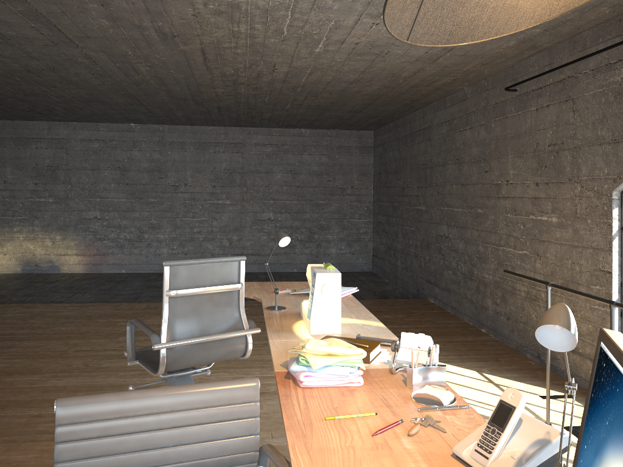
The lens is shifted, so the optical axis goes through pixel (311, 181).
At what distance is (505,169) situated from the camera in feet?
16.2

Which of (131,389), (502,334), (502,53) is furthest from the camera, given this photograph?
(502,334)

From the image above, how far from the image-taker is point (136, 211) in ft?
30.8

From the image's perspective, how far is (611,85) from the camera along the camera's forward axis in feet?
11.5

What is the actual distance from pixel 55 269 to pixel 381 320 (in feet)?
20.3

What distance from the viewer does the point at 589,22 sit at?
3.61 meters

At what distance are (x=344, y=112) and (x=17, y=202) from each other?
5800 mm

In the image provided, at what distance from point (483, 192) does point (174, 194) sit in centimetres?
583

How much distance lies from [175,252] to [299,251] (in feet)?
7.20

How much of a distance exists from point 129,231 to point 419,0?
30.1 feet

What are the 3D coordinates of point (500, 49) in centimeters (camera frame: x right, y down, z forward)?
(151, -106, 430)

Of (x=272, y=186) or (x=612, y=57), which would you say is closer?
(x=612, y=57)

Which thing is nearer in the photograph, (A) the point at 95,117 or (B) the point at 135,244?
(A) the point at 95,117

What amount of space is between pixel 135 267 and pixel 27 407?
6191 mm

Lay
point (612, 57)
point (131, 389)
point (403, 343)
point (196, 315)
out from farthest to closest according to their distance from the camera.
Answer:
point (612, 57)
point (131, 389)
point (196, 315)
point (403, 343)

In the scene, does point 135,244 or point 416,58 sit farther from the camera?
point 135,244

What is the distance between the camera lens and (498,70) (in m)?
5.01

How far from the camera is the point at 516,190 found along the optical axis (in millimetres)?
4727

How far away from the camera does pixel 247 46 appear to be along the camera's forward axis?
170 inches

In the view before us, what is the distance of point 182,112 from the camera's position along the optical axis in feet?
26.2

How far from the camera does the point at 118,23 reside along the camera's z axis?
3762 millimetres

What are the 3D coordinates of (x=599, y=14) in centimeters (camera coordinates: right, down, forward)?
(184, -107, 344)

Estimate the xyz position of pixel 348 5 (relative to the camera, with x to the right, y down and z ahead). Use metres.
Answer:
(0.23, -1.10, 3.34)
